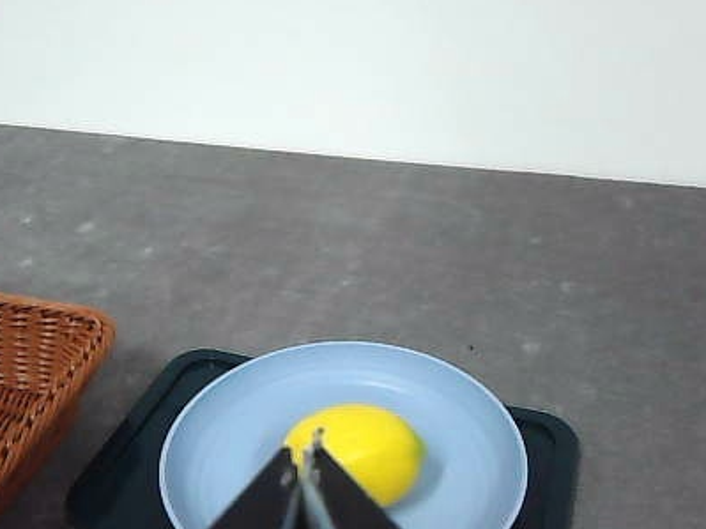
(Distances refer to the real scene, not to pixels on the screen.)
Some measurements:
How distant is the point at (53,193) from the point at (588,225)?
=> About 498 millimeters, straight-line.
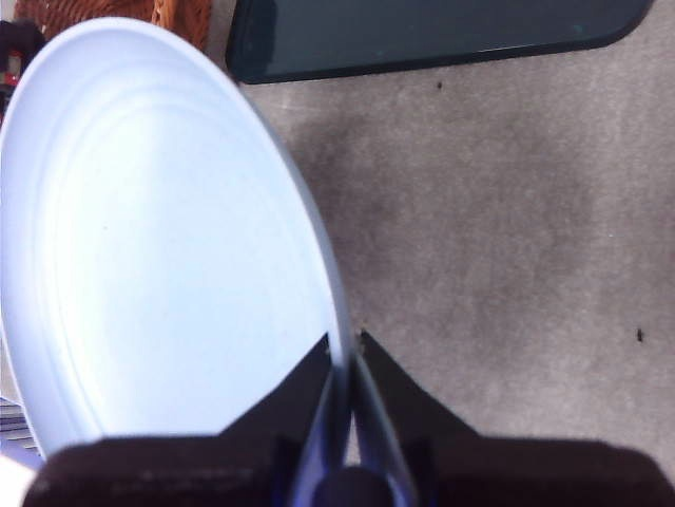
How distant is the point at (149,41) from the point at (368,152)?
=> About 159 millimeters, straight-line.
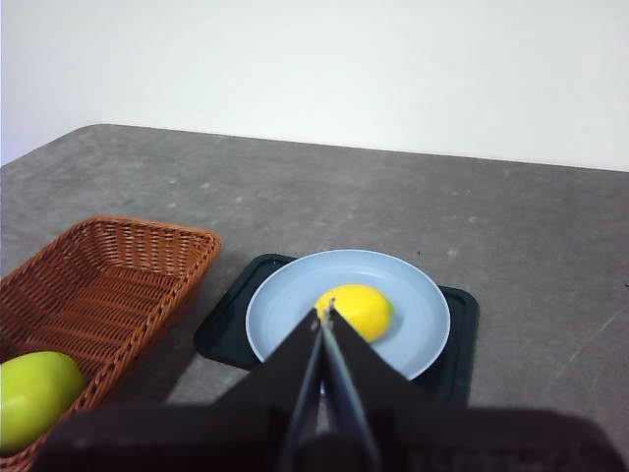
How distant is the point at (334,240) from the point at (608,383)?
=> About 328 millimeters, straight-line.
